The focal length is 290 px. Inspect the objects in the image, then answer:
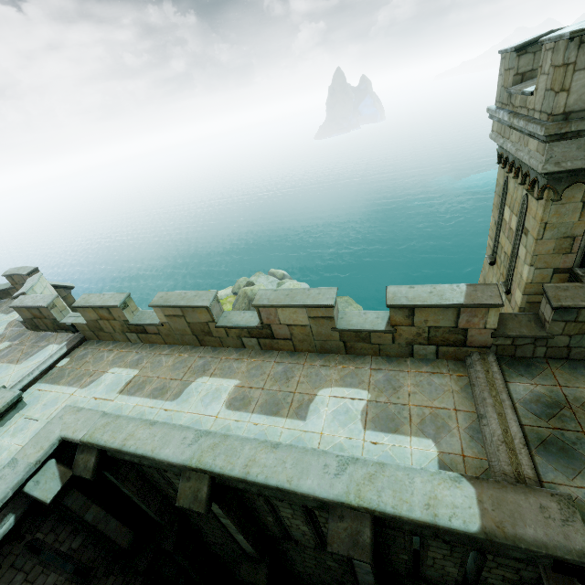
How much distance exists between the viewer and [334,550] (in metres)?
4.86

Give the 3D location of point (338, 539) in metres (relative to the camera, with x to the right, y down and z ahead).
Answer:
(0.77, 4.13, 4.89)

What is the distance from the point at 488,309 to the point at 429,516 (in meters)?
4.16

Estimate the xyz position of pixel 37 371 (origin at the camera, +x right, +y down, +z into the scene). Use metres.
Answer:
(-9.14, 2.83, 10.46)

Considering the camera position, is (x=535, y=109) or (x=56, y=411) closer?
(x=535, y=109)

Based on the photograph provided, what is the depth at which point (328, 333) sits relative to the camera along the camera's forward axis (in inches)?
316

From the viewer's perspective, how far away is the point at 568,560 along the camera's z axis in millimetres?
3803

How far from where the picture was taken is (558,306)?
227 inches

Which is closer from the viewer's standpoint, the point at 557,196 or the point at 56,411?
the point at 557,196

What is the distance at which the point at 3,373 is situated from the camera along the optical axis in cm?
1073

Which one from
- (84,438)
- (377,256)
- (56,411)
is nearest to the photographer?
(84,438)

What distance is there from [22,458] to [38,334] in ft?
25.0

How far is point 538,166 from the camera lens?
548cm

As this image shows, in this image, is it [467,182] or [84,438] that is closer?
[84,438]

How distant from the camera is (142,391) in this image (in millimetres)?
8859

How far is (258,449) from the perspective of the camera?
19.3 feet

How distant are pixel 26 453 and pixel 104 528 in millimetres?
3226

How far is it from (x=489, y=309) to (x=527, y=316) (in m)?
1.15

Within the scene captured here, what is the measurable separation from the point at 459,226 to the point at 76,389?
227ft

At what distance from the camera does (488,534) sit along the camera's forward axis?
13.5ft

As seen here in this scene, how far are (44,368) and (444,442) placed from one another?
510 inches

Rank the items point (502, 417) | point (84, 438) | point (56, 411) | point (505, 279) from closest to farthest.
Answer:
point (502, 417) < point (84, 438) < point (505, 279) < point (56, 411)

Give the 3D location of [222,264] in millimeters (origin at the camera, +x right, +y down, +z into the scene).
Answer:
(-18004, -7178, 75312)
